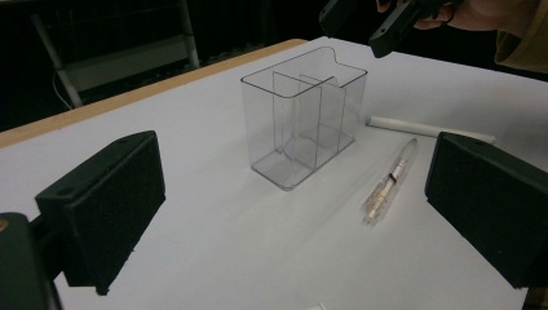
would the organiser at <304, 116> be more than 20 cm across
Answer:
No.
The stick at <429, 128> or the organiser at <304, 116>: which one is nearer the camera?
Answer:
The organiser.
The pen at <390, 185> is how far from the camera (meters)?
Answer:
0.274 m.
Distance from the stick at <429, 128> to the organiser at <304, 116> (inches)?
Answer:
7.6 in.
